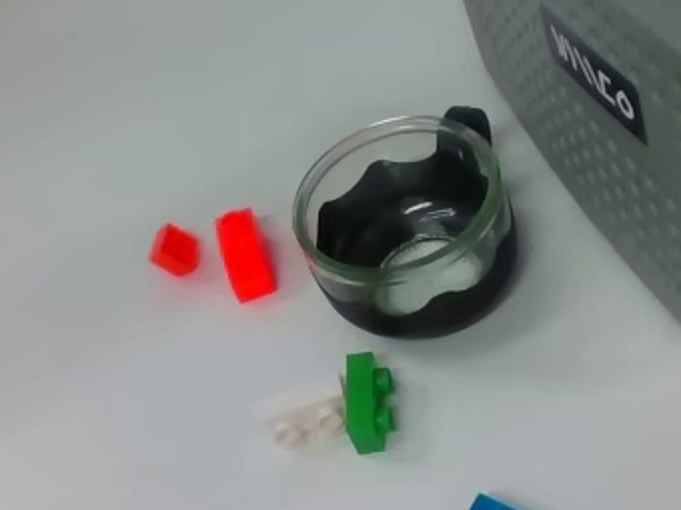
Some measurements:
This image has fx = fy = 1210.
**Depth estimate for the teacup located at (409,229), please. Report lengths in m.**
The teacup located at (409,229) has a depth from the camera of 0.46 meters.

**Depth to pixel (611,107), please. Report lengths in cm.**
From the viewpoint of this photo, pixel (611,107) is 35 centimeters away.

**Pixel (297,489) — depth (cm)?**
The estimated depth of pixel (297,489) from the camera is 41 centimeters.

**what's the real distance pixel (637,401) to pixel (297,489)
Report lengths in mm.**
As the crow flies, pixel (637,401) to pixel (297,489) is 115 millimeters.

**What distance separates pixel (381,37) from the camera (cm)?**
The z-distance from the camera to pixel (381,37) is 55 centimeters.

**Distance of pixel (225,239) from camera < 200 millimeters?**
No.

